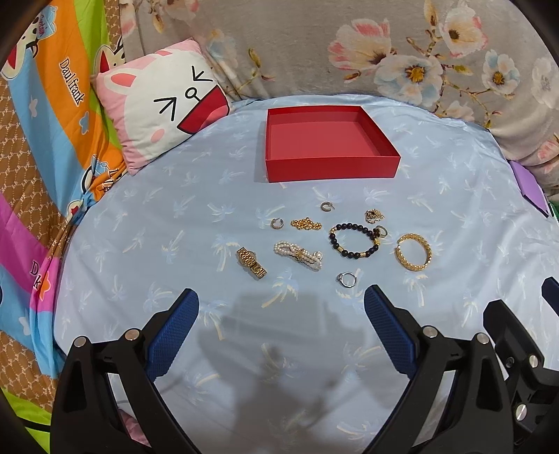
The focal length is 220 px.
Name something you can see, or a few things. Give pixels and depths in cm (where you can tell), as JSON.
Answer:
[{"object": "gold watch", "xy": [251, 263], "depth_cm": 26.5}, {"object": "gold chain", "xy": [306, 224]}, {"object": "empty red box", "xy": [330, 147], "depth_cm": 43.1}, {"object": "pearl bracelet", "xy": [298, 255]}, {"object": "gold bangle", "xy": [413, 251]}, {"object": "dark bead bracelet", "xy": [354, 240]}]

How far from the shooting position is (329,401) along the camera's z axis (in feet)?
0.53

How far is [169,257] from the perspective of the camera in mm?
289

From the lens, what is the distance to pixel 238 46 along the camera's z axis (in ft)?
1.51

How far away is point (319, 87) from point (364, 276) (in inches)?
22.74

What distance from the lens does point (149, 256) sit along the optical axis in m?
0.29

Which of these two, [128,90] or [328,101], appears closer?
[128,90]

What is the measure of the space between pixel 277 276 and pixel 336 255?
8.0 cm

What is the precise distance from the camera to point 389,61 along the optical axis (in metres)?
0.41

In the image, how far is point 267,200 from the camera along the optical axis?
34.5 centimetres

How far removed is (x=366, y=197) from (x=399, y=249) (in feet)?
0.36

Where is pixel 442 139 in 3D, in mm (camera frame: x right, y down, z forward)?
(436, -234, 419)

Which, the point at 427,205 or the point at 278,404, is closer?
the point at 278,404

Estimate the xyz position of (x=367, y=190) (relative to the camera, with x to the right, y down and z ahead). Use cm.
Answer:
(15.1, -6.2, 34.4)

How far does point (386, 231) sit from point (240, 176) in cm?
27.2

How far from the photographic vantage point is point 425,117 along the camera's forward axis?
474mm

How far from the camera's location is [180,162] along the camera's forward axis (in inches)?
17.92

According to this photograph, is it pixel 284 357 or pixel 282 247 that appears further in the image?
pixel 282 247
